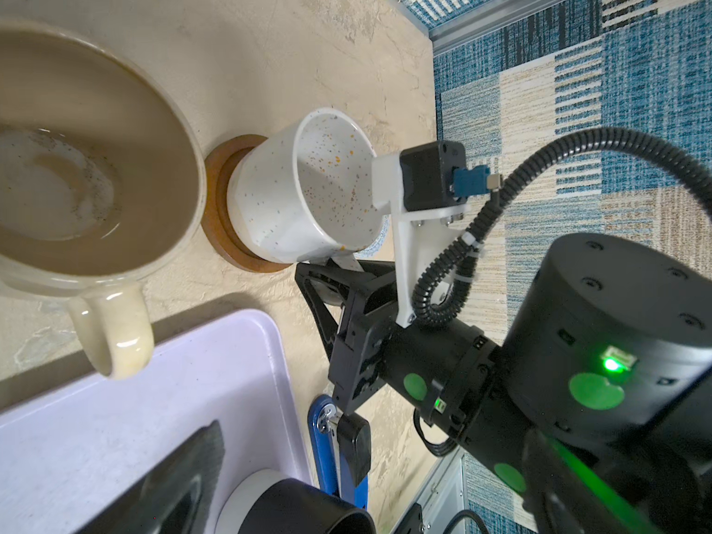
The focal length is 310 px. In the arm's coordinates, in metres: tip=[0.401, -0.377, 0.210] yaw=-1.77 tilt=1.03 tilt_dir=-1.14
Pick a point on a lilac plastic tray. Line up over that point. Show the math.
Lilac plastic tray: pixel (38, 466)
Where the gripper would land: (138, 364)
Offset right in the picture ≈ -0.043 m
Offset up in the picture ≈ -0.044 m
Picture right, in the arm's axes = (cos(yaw), sin(yaw)) = (cos(-1.77), sin(-1.77)) = (-0.198, -0.980)
Picture up, in the arm's axes = (-sin(yaw), cos(yaw)) = (0.980, -0.198)
Move = offset right · picture right + offset up · picture up = -0.043 · (-0.198, -0.980) + (-0.044) · (0.980, -0.198) = (-0.035, 0.051) m
Goal = tip + move = (0.401, -0.377) + (-0.035, 0.051) = (0.366, -0.326) m
Length of the move = √((-0.035)² + 0.051²) = 0.062 m
Already lined up (within 0.02 m)? 0.062 ≥ 0.02, so no
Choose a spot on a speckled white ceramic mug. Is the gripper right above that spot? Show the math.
Speckled white ceramic mug: pixel (301, 209)
Where the gripper would land: (138, 364)
Offset right in the picture ≈ 0.042 m
Offset up in the picture ≈ 0.088 m
Picture right, in the arm's axes = (cos(yaw), sin(yaw)) = (cos(-1.77), sin(-1.77)) = (-0.198, -0.980)
Picture up, in the arm's axes = (-sin(yaw), cos(yaw)) = (0.980, -0.198)
Move = offset right · picture right + offset up · picture up = 0.042 · (-0.198, -0.980) + 0.088 · (0.980, -0.198) = (0.078, -0.059) m
Goal = tip + move = (0.401, -0.377) + (0.078, -0.059) = (0.479, -0.436) m
Length of the move = √(0.078² + (-0.059)²) = 0.098 m
Lined up (within 0.02 m)? 0.098 ≥ 0.02, so no
